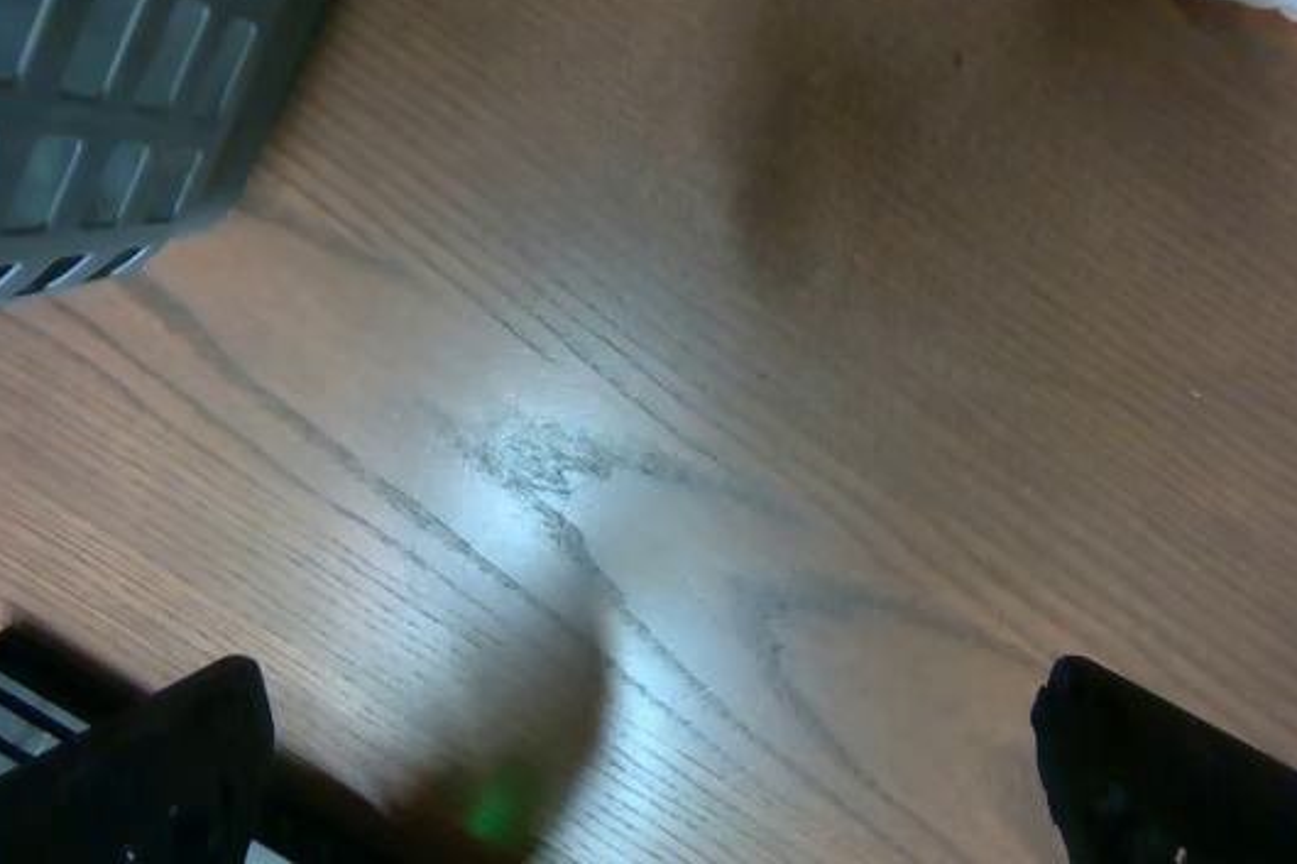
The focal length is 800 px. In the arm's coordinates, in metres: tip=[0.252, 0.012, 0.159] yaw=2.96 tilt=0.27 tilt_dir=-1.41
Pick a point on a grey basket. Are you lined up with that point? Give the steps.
Grey basket: at (69, 101)
Where the gripper would land: (689, 427)
Error right in the picture ≈ -0.122 m
Error up in the picture ≈ 0.082 m
Picture right, in the arm's axes = (cos(yaw), sin(yaw)) = (cos(2.96), sin(2.96)) = (-0.984, 0.181)
Picture up, in the arm's axes = (-sin(yaw), cos(yaw)) = (-0.181, -0.984)
Move = error right × picture right + error up × picture up = -0.122 × (-0.984, 0.181) + 0.082 × (-0.181, -0.984) = (0.105, -0.103) m
Goal = tip + move = (0.252, 0.012) + (0.105, -0.103) = (0.357, -0.091) m
Distance to move = √(0.105² + (-0.103)²) = 0.147 m
Lined up (within 0.02 m)? 0.147 ≥ 0.02, so no
